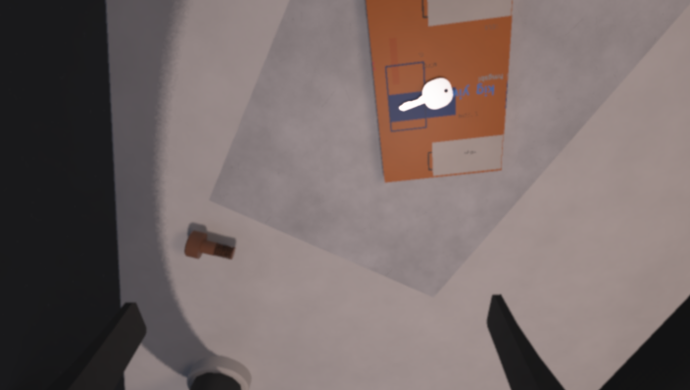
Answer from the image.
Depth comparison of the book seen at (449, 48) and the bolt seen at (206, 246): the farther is the bolt.
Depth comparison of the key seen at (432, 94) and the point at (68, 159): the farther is the point at (68, 159).
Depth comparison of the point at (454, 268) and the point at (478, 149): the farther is the point at (454, 268).
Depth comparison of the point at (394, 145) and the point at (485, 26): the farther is the point at (394, 145).
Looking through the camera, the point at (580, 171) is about 398 mm away.
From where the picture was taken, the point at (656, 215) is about 419 mm away.
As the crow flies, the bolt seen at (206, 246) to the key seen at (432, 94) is 294 mm.
